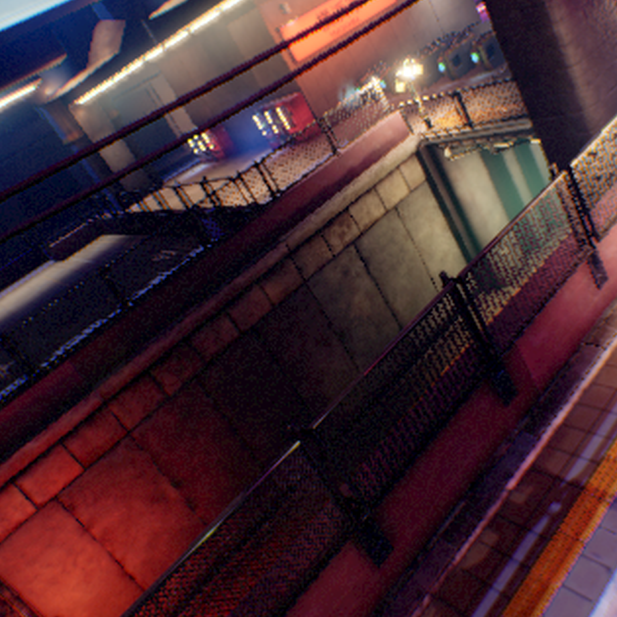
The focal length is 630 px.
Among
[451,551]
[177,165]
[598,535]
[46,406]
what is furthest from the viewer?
[177,165]

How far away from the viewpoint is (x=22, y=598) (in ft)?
50.1

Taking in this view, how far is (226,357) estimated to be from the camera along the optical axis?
1719 cm

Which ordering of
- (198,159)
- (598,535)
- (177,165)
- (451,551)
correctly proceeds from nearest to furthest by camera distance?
(598,535) → (451,551) → (198,159) → (177,165)

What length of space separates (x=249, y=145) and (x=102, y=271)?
19.5 metres

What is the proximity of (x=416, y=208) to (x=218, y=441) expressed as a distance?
30.8 feet

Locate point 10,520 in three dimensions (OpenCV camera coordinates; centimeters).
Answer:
(-641, 454, 1494)

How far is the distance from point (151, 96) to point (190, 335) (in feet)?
121

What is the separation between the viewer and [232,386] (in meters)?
17.4

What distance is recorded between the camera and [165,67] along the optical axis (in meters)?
34.7

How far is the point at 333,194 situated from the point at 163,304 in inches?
234

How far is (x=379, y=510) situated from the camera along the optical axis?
6558 millimetres

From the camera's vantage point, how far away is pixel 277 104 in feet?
89.1

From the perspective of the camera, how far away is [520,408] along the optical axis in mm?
7596

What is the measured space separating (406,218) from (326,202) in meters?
3.05

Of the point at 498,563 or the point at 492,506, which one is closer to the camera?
the point at 498,563

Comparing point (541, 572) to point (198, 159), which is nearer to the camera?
point (541, 572)

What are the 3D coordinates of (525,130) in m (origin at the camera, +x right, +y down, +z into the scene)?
(6.02, -4.94, 16.40)

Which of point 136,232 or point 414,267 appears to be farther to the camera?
point 136,232

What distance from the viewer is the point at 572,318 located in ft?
26.3

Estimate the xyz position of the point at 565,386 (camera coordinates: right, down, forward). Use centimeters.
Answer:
(322, 96, 766)

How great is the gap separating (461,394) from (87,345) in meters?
11.1

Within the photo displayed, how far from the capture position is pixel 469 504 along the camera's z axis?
7036 mm
